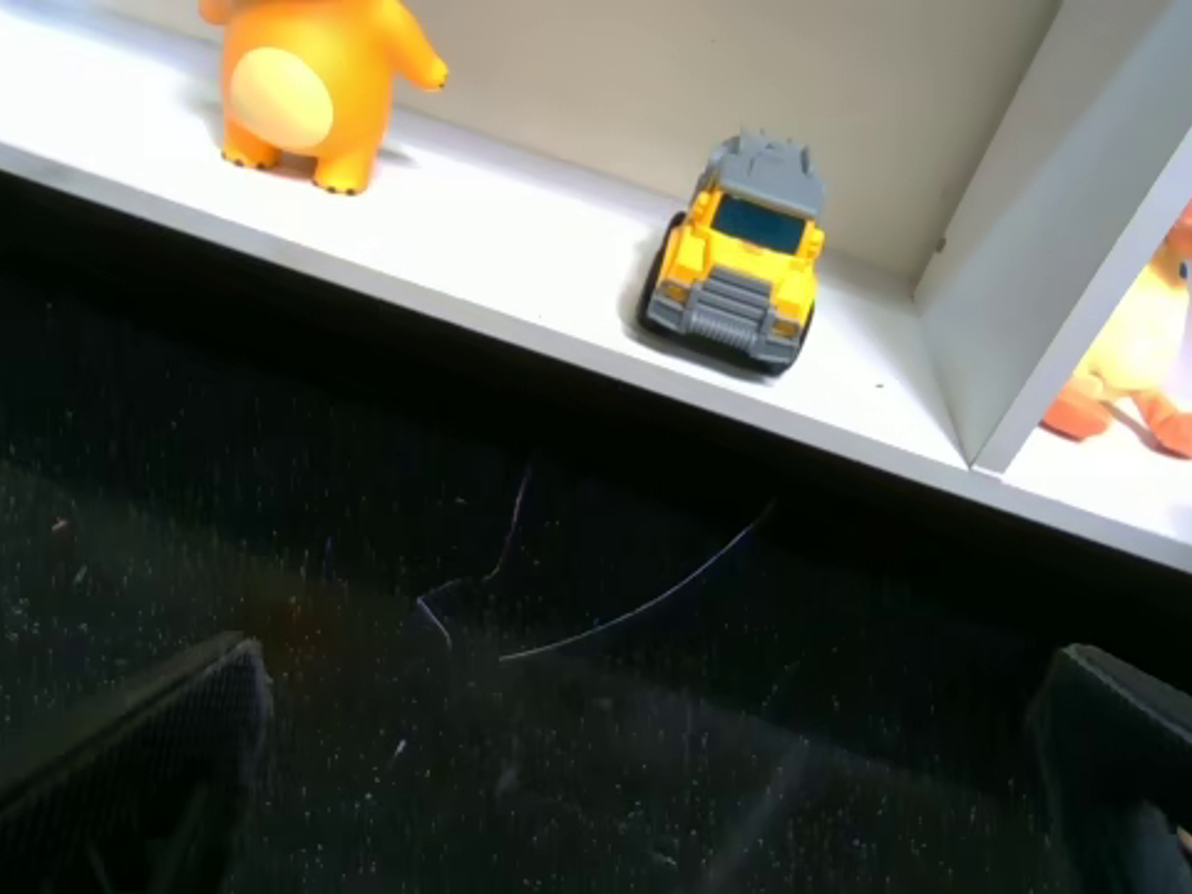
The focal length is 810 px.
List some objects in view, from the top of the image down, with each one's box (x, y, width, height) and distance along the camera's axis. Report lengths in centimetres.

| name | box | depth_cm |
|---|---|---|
| orange toy figure | [201, 0, 246, 194] | 31.1 |
| yellow toy truck | [638, 132, 186, 243] | 28.3 |

